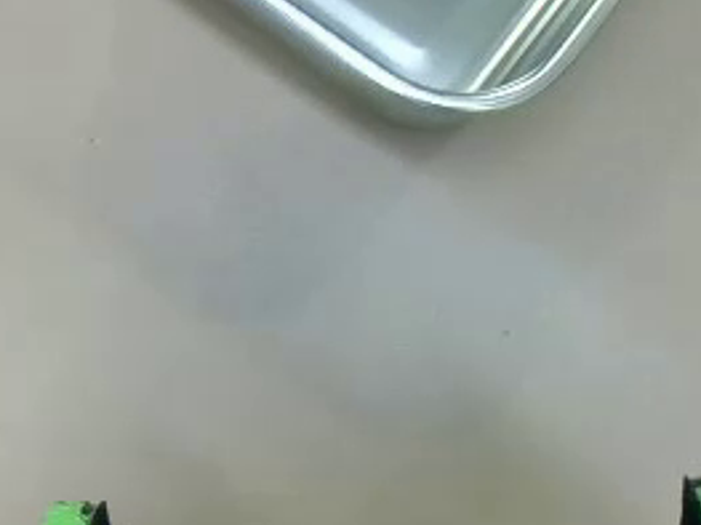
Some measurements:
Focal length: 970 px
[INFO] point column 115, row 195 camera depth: 0.24 m
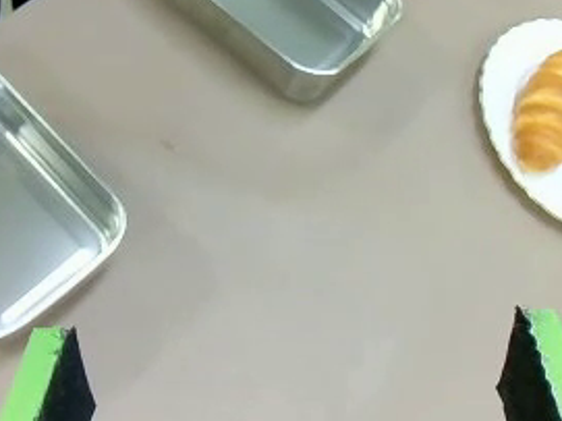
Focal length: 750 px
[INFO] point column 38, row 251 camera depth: 0.48 m
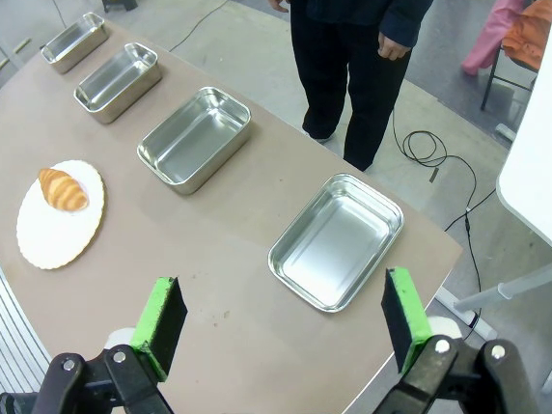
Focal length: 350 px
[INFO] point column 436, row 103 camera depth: 1.70 m
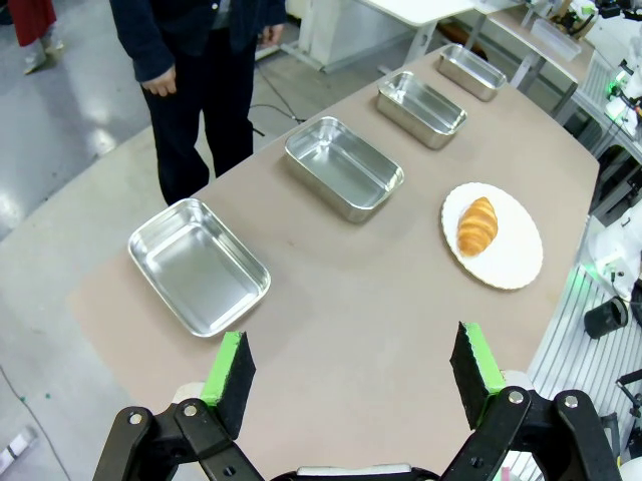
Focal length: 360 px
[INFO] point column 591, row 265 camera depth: 0.82 m
